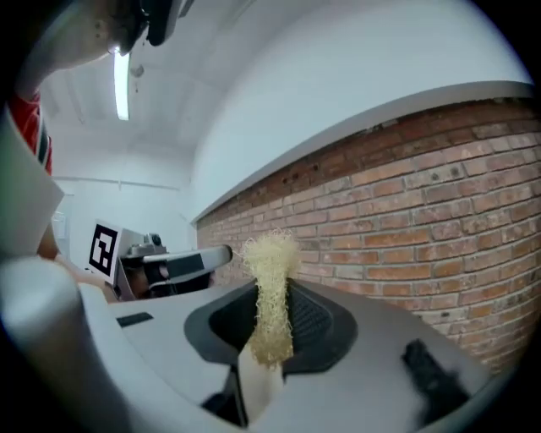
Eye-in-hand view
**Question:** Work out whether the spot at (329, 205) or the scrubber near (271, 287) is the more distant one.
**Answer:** The spot at (329, 205).

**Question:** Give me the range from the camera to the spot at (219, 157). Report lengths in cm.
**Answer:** 120.4 centimetres.

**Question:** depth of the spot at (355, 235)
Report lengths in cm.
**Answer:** 43.8 centimetres.

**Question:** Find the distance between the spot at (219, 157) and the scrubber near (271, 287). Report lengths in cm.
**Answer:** 140.3 centimetres.

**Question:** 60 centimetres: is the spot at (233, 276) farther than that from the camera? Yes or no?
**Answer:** Yes.

